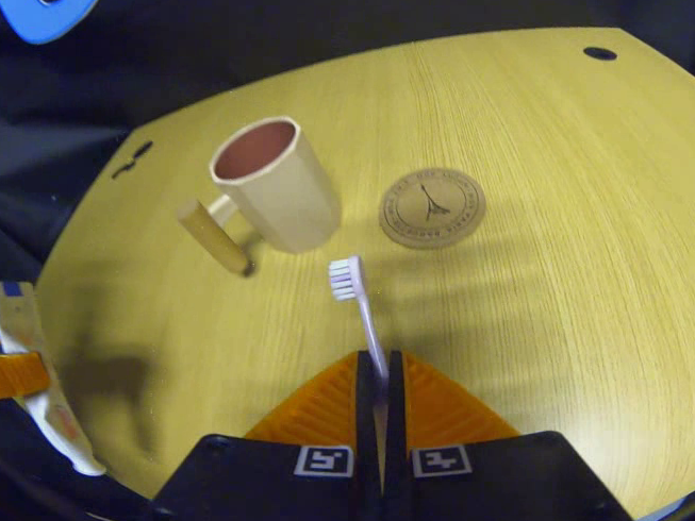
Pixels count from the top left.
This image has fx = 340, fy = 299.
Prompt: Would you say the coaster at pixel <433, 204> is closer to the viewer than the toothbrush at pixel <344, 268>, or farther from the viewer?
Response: Farther.

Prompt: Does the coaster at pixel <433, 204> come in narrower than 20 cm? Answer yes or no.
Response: Yes.

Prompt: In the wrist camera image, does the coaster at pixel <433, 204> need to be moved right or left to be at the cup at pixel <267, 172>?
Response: Left.

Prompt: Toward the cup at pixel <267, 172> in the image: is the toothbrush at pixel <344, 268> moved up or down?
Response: Up.

